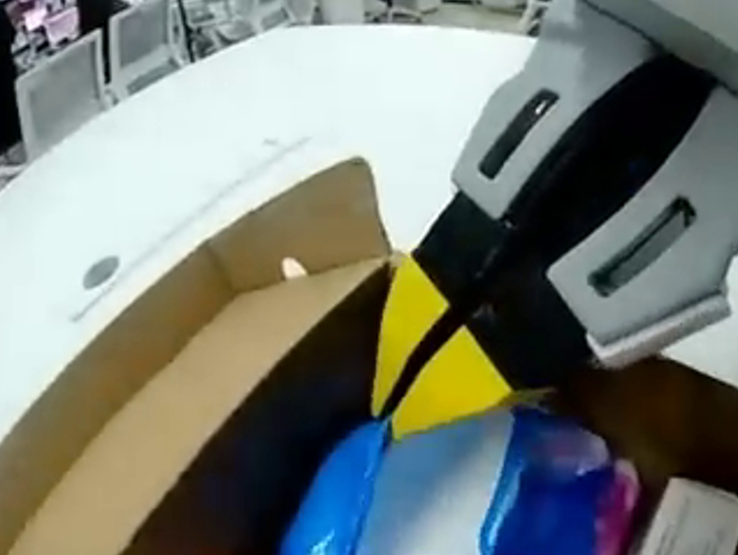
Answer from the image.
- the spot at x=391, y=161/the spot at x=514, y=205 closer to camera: spot at x=514, y=205
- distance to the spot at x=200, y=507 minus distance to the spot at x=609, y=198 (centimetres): 2.4
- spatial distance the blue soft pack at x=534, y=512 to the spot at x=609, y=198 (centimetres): 8.4
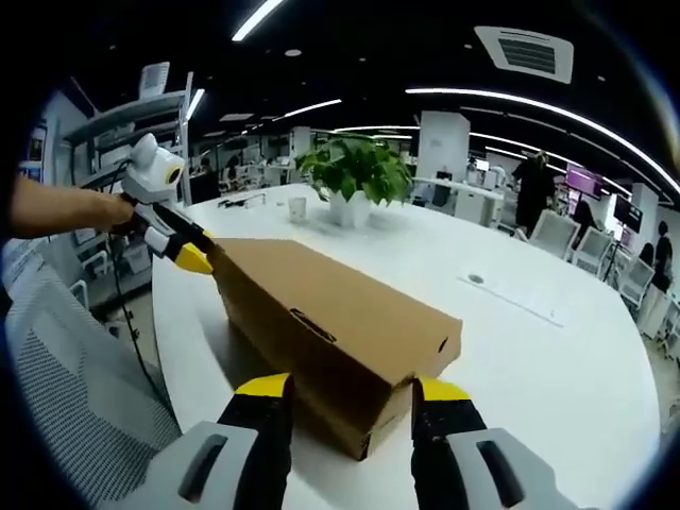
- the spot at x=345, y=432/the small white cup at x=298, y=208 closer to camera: spot at x=345, y=432
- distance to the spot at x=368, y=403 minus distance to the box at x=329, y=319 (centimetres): -3.1
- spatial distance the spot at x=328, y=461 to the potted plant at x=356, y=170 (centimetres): 66.2
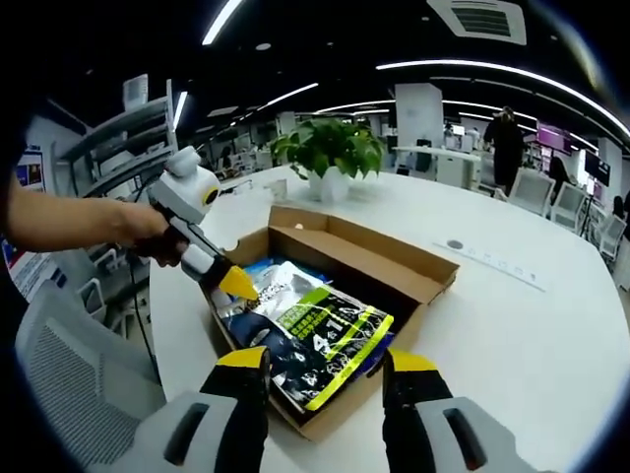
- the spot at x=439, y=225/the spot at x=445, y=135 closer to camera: spot at x=439, y=225
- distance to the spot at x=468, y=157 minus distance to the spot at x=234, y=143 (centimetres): -296.2
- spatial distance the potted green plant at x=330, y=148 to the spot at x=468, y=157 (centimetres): 303.4
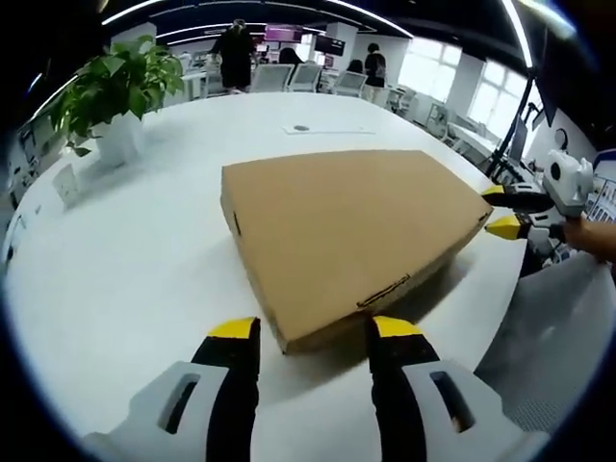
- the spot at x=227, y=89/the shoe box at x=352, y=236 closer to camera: shoe box at x=352, y=236
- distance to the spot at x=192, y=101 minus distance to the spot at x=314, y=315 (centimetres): 59.2
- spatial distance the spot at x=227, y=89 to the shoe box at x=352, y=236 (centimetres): 291.1
